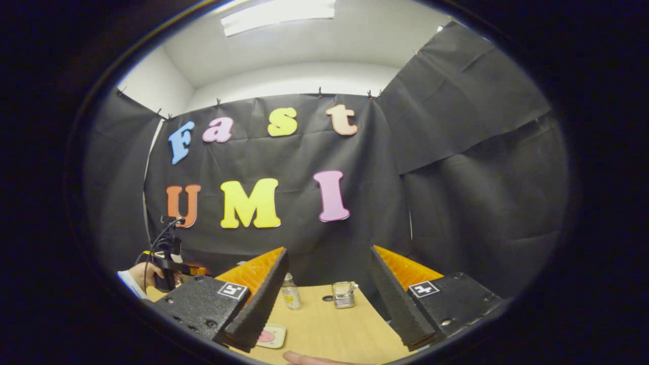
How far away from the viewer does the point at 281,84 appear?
111.8cm

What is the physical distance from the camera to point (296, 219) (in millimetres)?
823

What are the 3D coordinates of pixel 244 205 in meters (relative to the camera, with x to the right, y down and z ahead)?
(-0.444, 0.117, 0.806)

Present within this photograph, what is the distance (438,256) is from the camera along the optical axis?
1.870 feet

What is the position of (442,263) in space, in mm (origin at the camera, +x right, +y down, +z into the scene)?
(548, 414, 532)

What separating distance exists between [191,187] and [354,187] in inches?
39.46

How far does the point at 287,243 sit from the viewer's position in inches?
30.75

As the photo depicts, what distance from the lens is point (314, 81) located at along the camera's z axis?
1170 mm

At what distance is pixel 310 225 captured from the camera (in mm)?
815

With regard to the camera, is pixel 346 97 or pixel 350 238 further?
pixel 346 97

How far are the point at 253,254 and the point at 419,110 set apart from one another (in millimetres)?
1244

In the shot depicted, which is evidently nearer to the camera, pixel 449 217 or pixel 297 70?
pixel 449 217

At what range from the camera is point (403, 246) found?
815 mm

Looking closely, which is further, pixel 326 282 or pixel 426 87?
pixel 326 282

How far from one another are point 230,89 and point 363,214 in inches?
66.09

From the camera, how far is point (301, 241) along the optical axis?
78.8cm

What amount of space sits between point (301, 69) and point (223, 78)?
925mm

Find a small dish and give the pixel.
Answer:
(271, 335)
